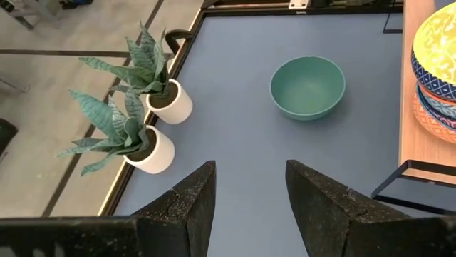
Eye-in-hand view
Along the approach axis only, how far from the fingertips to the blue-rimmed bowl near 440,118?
approximately 14.5 cm
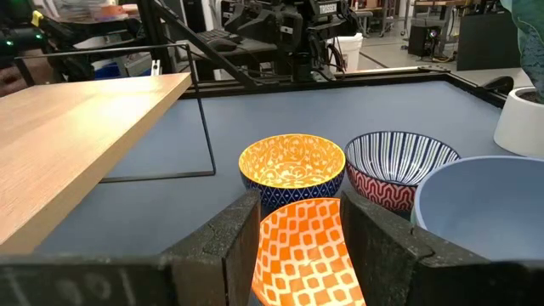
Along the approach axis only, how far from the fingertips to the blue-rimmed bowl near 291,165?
approximately 24.4 cm
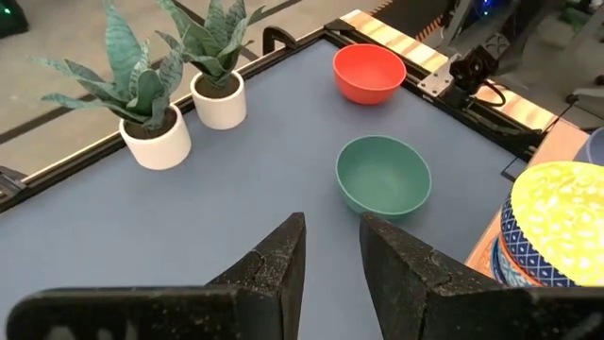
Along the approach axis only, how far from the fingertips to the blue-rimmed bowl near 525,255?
approximately 8.3 cm
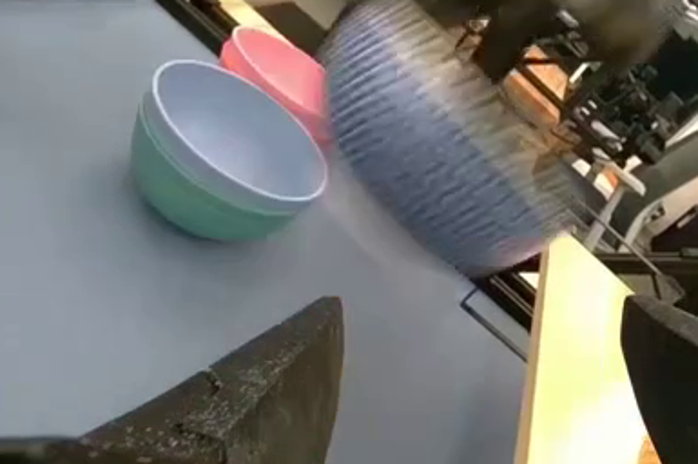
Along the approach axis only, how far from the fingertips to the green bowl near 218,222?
approximately 31.4 cm
